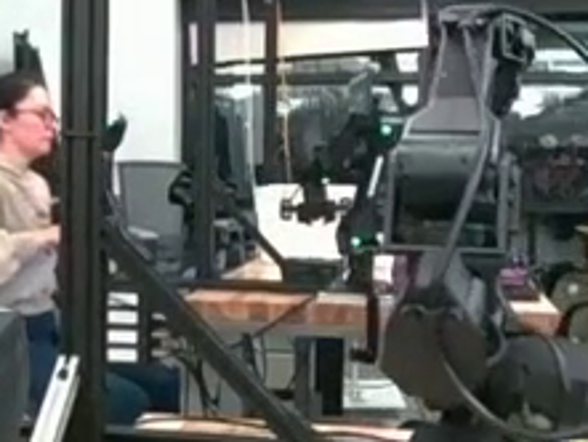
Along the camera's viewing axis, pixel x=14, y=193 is 2110 mm out.
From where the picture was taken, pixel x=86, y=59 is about 787 mm away.
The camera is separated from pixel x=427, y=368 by 514 mm.
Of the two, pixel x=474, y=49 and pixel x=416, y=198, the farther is pixel x=474, y=49.
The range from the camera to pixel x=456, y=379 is 509 mm.
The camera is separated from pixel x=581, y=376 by 570 mm.
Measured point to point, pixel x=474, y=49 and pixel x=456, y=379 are 258 mm apart.
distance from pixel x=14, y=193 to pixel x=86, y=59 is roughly 1416 mm
